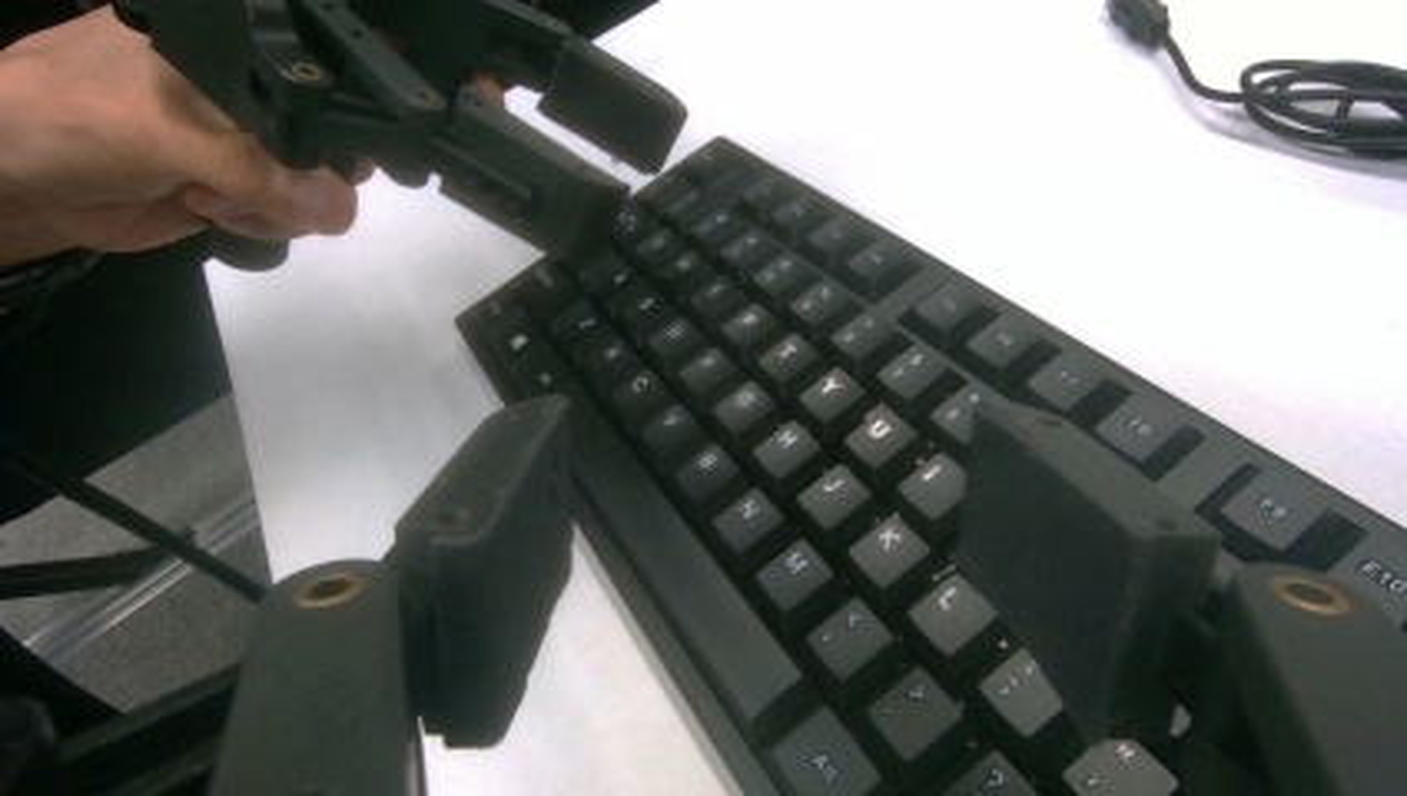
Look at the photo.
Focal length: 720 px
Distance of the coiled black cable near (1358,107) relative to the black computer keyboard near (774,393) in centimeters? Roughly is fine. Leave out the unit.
21
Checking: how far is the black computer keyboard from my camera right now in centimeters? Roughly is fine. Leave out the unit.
20
